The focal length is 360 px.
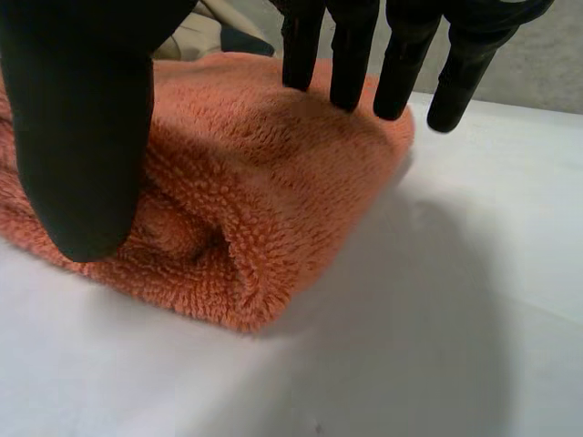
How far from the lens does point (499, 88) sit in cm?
55.4

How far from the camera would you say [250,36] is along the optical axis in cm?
45.3

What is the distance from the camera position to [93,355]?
0.204 meters

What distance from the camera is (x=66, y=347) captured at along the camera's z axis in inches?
8.21

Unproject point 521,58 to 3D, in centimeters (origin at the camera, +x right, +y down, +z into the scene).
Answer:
(34.4, -23.2, 52.5)

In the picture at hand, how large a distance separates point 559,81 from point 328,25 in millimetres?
396

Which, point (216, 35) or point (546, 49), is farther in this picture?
point (546, 49)

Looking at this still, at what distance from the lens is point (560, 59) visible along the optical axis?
1.640 ft

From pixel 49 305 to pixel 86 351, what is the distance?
51mm

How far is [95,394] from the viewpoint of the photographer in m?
0.186

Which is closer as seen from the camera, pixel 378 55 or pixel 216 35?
pixel 216 35

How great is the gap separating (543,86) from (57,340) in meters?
0.653

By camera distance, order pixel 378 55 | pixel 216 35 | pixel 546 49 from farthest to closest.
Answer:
pixel 378 55, pixel 546 49, pixel 216 35

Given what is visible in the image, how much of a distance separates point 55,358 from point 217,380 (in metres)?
0.097

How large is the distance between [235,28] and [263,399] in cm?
42.6

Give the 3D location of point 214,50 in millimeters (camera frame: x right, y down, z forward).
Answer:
(-81, -181, 392)

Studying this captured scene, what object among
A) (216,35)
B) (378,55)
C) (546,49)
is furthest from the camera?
(378,55)

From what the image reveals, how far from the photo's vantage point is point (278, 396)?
0.595ft

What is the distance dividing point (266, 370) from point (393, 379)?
0.067 metres

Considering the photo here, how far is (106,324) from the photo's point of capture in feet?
0.722

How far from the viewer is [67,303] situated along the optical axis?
233 millimetres

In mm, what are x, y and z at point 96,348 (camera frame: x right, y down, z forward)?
(-112, 77, 207)
